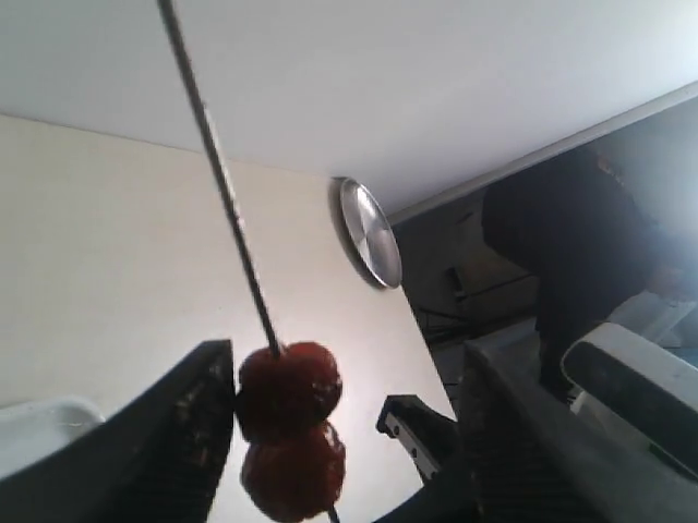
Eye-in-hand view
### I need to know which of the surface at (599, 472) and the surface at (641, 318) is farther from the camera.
the surface at (641, 318)

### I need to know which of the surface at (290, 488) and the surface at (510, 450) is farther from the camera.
the surface at (290, 488)

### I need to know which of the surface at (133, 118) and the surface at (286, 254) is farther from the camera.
the surface at (286, 254)

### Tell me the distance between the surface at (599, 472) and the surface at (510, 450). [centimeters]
2.2 centimetres

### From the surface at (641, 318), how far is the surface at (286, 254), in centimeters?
184.1 centimetres

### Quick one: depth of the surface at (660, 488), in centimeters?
6.6 centimetres

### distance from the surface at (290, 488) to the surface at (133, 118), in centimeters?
39.8 centimetres

